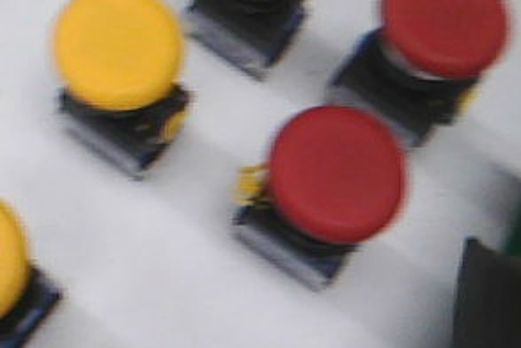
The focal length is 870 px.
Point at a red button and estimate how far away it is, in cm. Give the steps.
Location: (337, 166)
Edges: (268, 175), (404, 175)
Size in pixels = 404 - 268 = 136 px
Actual size: about 3.6 cm
Depth = focal length * actual size / size in pixels = 870 * 3.6 / 136 = 23.0 cm
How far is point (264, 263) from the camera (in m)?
0.294
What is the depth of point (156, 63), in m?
0.238
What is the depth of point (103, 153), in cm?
29.6
